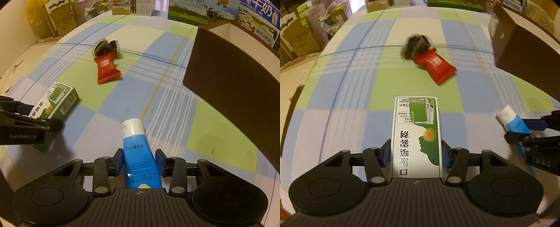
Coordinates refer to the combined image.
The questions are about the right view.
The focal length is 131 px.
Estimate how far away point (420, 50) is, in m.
0.218
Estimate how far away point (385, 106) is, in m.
0.200
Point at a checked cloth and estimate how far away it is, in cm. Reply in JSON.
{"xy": [341, 97], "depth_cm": 20.9}
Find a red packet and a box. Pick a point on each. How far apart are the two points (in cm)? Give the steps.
Red packet: at (435, 67), depth ~ 21.6 cm
Box: at (416, 134), depth ~ 14.0 cm
Gap across the image ~ 10.6 cm
Depth gap = 21.6 - 14.0 = 7.6 cm
Straight-line distance = sqrt(gap across the image**2 + depth gap**2) = sqrt(10.6**2 + 7.6**2) = 13.0 cm
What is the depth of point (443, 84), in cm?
22.1
